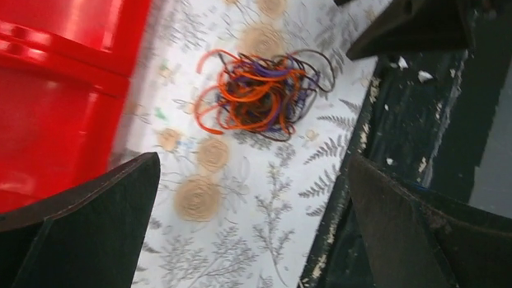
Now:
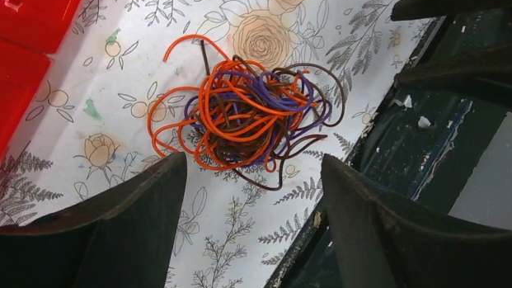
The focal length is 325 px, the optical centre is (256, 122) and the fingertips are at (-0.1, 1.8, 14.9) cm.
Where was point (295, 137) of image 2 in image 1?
[306, 107]
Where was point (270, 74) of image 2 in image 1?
[268, 60]
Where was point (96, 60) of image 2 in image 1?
[157, 82]
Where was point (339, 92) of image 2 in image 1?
[334, 67]
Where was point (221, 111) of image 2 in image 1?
[235, 90]
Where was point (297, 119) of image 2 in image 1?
[295, 87]
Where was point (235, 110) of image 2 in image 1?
[245, 87]
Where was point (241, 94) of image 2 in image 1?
[247, 75]
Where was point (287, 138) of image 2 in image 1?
[300, 109]
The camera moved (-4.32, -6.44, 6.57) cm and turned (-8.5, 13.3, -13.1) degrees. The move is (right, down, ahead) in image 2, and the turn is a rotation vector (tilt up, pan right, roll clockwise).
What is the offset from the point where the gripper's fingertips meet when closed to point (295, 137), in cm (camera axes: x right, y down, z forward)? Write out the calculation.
Same point in image 1: (306, 107)
Lens distortion: small
With the camera's turn undone = (306, 107) rotated by (8.5, -13.3, 13.1) degrees = (239, 62)
Disparity in y = 62 - 137 = -75 px
Pixels from centre = 62 - 122 = -60 px
Depth = (focal length · move down - pixels from centre · move ahead) / disparity = (325 · (-6.44) - (-60) · 6.57) / (-75) = (-2093 - (-394.2)) / (-75) = -1698.8 / (-75) = 22.7 cm
Right of the camera = (x - centre x) · depth / focal length = (295 - 256) · 22.7 / 325 = 2.7 cm
Down from the camera = (y - centre y) · depth / focal length = (137 - 122) · 22.7 / 325 = 1.0 cm
Offset = (right, down, depth) - fingertips = (2.7, 1.0, 22.7) - (-0.1, 1.8, 14.9) = (2.8, -0.8, 7.8) cm
Between the fingers? no
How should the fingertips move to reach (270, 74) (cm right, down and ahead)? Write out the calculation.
Same point in image 1: (268, 60)
Lens distortion: small
With the camera's turn undone = (268, 60) rotated by (8.5, -13.3, 13.1) degrees = (212, 3)
Disparity in y = 3 - 74 = -71 px
Pixels from centre = 3 - 122 = -119 px
Depth = (focal length · move down - pixels from centre · move ahead) / disparity = (325 · (-6.44) - (-119) · 6.57) / (-71) = (-2093 - (-781.83)) / (-71) = -1311.17 / (-71) = 18.5 cm
Right of the camera = (x - centre x) · depth / focal length = (270 - 256) · 18.5 / 325 = 0.8 cm
Down from the camera = (y - centre y) · depth / focal length = (74 - 122) · 18.5 / 325 = -2.7 cm
Offset = (right, down, depth) - fingertips = (0.8, -2.7, 18.5) - (-0.1, 1.8, 14.9) = (0.9, -4.5, 3.6) cm
Between the fingers? no
